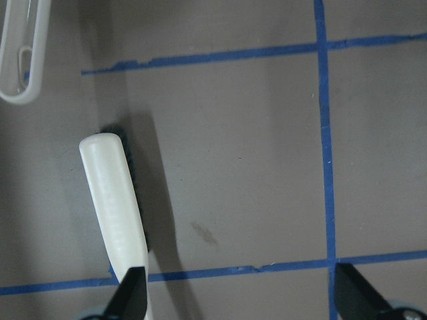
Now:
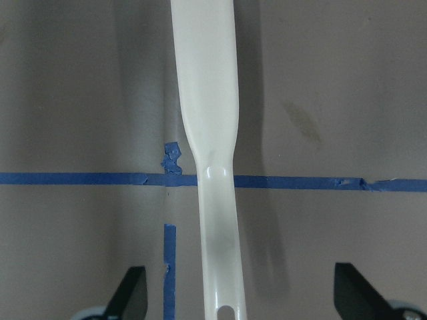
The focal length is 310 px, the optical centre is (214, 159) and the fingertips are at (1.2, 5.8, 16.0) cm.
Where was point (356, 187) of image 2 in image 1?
[248, 271]
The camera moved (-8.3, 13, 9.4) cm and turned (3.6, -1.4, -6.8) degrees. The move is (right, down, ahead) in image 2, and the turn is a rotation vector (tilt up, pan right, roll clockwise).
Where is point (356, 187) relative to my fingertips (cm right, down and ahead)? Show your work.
Same point in image 1: (248, 271)
Lens distortion: small
Corrected for the turn = (248, 271) rotated by (-3.6, 1.4, 6.8) degrees = (242, 298)
Parallax in x = 242 - 356 = -114 px
Pixels from centre = 242 - 214 = 28 px
Depth = (focal length * move right - pixels from centre * move ahead) / parallax = (310 * (-8.3) - 28 * 9.4) / (-114) = (-2573 - 263.2) / (-114) = -2836.2 / (-114) = 24.9 cm
Right of the camera = (x - centre x) * depth / focal length = (356 - 214) * 24.9 / 310 = 11.4 cm
Down from the camera = (y - centre y) * depth / focal length = (187 - 159) * 24.9 / 310 = 2.2 cm
From the fingertips = (right, down, depth) - fingertips = (11.4, 2.2, 24.9) - (1.2, 5.8, 16.0) = (10.2, -3.6, 8.9) cm
Between the fingers? no
